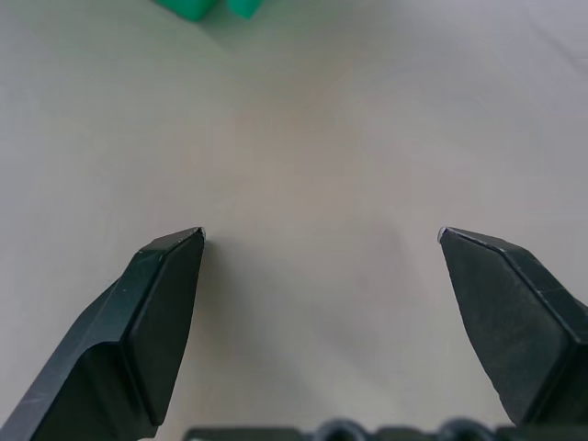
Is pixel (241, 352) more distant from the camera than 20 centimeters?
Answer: No
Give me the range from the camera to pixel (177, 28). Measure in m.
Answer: 0.125 meters.
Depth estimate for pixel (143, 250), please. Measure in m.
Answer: Around 0.078 meters.
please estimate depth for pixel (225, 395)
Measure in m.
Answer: 0.086 meters, roughly.
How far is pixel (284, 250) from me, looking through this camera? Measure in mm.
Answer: Somewhere near 108 millimeters.
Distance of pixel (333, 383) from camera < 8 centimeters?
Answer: No
